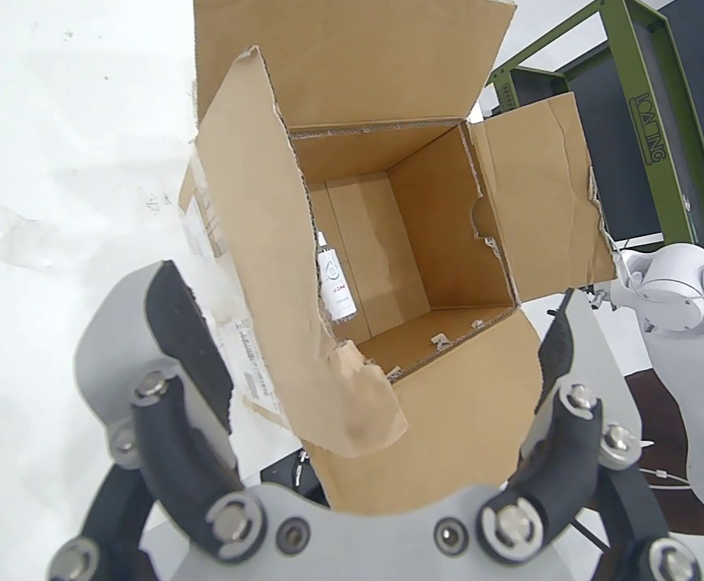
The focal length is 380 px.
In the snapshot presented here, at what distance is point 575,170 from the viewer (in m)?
0.411

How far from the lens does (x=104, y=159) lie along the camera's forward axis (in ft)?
1.260

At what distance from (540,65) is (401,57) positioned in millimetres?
2154

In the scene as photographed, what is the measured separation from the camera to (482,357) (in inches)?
14.83

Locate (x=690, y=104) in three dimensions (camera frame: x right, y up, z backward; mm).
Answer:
(949, 520, -912)

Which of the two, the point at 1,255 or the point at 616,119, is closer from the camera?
the point at 1,255

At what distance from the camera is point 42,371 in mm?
345

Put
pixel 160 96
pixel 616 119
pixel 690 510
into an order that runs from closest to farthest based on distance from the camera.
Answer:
pixel 160 96 < pixel 690 510 < pixel 616 119

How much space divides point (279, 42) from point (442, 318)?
35.8 cm

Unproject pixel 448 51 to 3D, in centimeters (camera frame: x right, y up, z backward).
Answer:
(8.9, 22.2, -32.8)

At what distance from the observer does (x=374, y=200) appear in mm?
535

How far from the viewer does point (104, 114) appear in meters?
0.386

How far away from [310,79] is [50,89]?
0.938ft

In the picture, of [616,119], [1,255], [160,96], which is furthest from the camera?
[616,119]

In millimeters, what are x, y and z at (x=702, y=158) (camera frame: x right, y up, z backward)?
(994, 372, -929)

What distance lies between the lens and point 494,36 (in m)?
0.349

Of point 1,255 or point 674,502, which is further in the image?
point 674,502

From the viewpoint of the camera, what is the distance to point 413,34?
0.960ft

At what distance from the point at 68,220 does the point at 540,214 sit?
0.505 metres

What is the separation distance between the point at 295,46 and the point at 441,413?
0.316m

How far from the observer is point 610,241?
42.0 cm

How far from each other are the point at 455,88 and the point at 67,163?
39.9cm

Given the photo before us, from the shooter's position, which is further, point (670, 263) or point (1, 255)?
point (670, 263)
